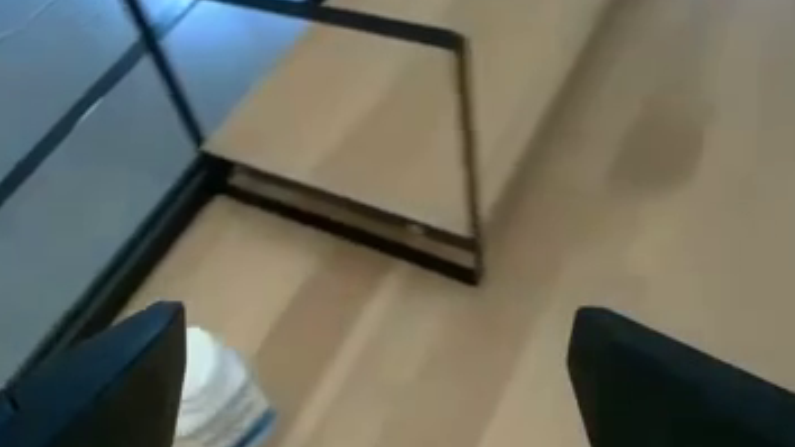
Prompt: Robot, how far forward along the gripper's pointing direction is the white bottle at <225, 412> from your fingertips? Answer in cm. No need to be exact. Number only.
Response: 21

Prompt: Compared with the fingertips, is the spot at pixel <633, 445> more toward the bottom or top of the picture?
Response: bottom

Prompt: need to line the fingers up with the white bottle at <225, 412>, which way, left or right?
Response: left

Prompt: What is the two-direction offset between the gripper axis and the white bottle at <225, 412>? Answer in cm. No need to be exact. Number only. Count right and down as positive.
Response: (-5, 16)

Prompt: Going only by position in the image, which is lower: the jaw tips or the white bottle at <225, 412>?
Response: the white bottle at <225, 412>

